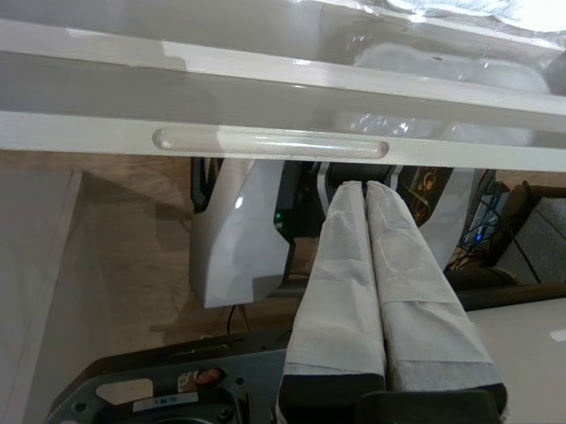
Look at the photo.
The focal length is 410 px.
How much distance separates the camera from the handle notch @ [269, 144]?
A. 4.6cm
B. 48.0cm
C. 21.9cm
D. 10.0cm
C
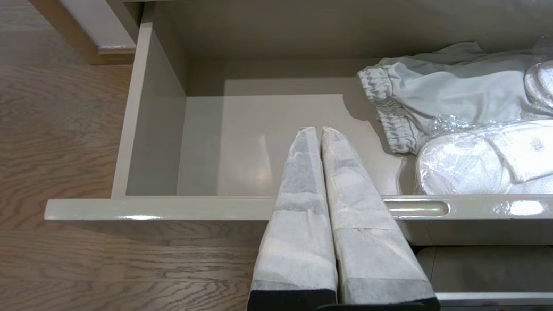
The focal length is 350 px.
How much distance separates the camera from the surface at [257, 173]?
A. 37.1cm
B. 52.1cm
B
